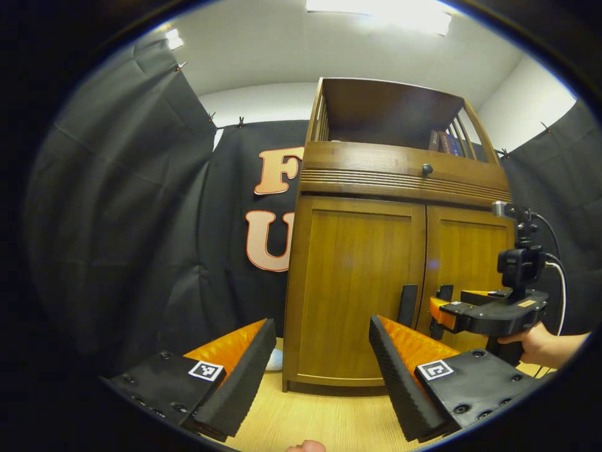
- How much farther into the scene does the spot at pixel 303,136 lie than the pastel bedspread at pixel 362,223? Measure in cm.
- No pastel bedspread in view, so I can't say.
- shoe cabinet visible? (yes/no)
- Yes.
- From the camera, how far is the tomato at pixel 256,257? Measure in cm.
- I don't see a tomato.
